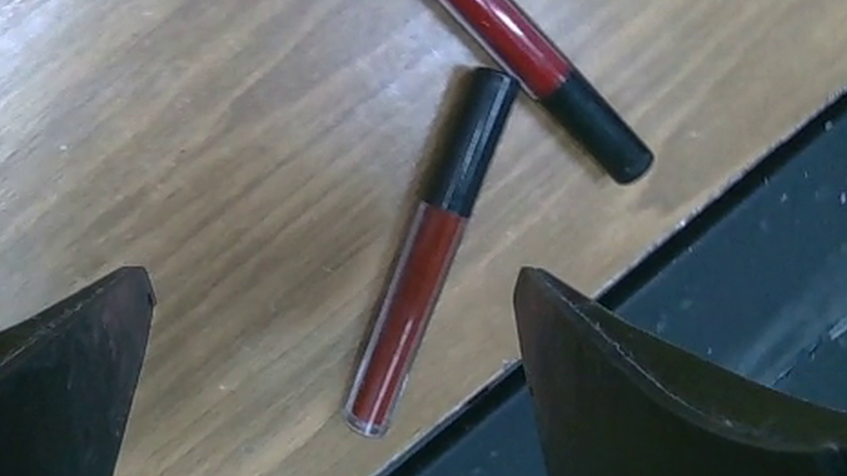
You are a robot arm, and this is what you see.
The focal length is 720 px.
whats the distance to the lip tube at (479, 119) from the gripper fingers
Around 6.4 cm to the lip tube at (479, 119).
